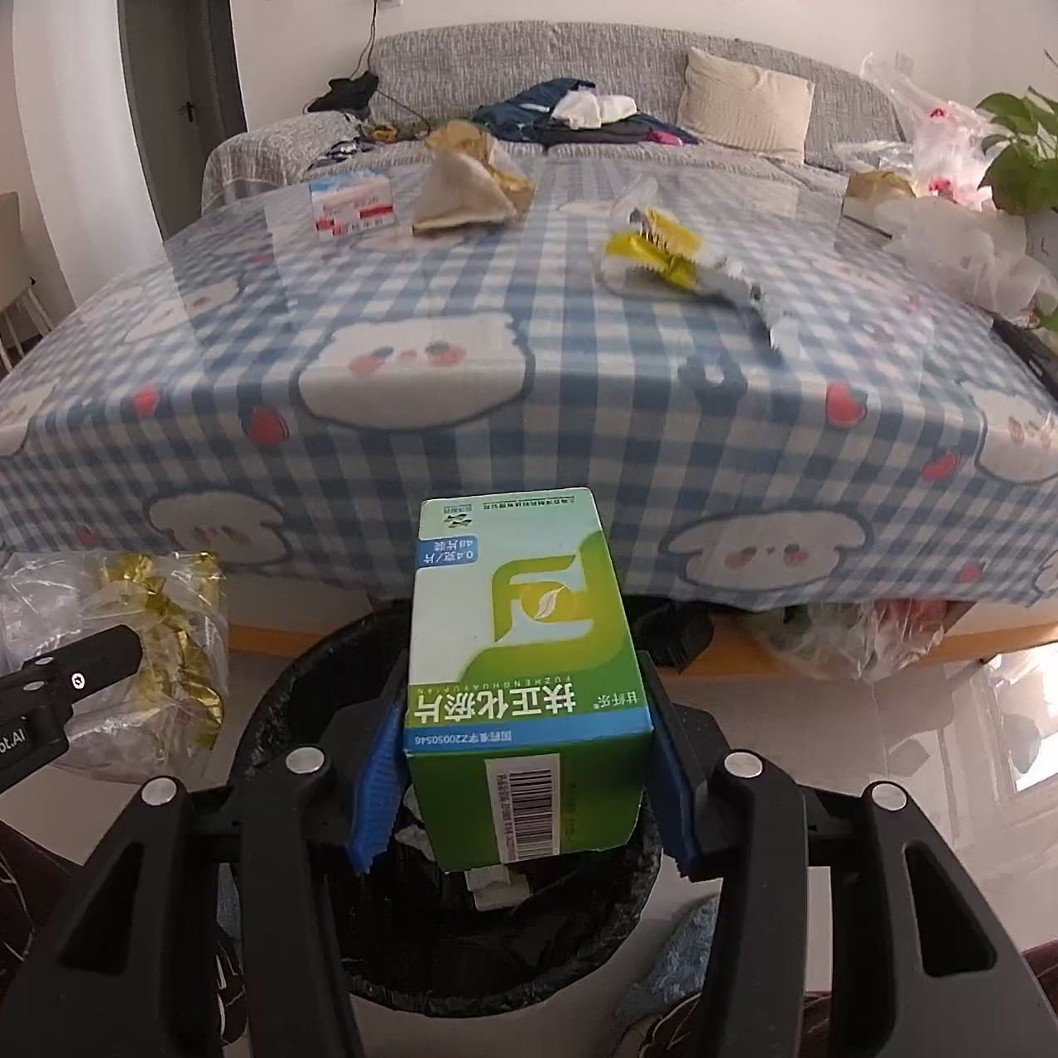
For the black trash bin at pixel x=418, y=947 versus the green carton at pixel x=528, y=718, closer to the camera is the green carton.
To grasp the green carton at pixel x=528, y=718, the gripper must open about 4.7 centimetres.
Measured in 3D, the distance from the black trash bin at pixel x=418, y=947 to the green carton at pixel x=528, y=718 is 33.6 centimetres.
